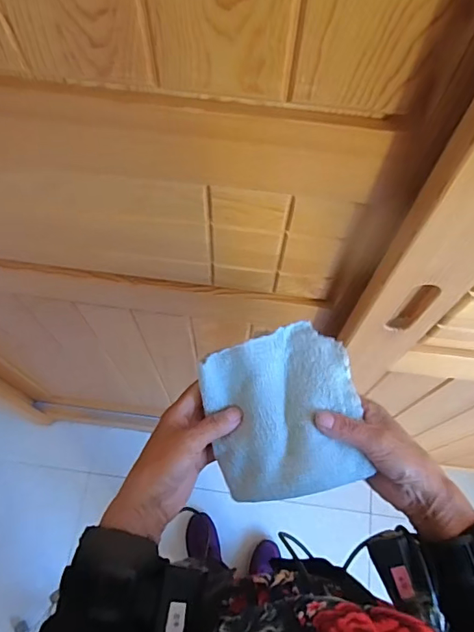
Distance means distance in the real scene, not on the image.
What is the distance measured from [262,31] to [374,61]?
2.59 inches

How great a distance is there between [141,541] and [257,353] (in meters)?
0.181

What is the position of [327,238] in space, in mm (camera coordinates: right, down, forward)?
(84, -72, 439)

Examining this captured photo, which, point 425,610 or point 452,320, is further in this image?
point 452,320

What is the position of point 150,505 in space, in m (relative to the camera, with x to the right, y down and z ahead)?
(-0.070, 0.154, 0.385)

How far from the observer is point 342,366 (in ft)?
1.427

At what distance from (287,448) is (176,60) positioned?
0.313 m

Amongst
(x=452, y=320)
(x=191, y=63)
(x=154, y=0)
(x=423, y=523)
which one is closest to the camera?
(x=154, y=0)

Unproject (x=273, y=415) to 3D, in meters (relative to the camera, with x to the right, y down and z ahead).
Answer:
(0.032, 0.089, 0.422)

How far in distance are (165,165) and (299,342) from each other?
7.85 inches

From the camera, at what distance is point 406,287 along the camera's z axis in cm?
41.2

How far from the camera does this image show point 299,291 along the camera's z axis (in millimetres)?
535

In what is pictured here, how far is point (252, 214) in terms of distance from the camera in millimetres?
420

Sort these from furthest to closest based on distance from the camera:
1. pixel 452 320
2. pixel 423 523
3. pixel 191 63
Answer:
pixel 452 320 > pixel 423 523 > pixel 191 63

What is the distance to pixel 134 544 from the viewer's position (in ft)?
1.235

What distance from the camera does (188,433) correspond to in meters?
0.405

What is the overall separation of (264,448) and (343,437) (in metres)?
0.070

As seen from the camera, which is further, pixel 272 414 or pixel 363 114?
pixel 272 414

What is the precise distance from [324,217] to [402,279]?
0.281 feet

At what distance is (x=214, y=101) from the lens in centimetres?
31.6

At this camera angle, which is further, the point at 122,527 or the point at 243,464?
the point at 243,464

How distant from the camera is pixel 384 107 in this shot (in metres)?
0.298

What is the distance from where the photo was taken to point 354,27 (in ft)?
0.833
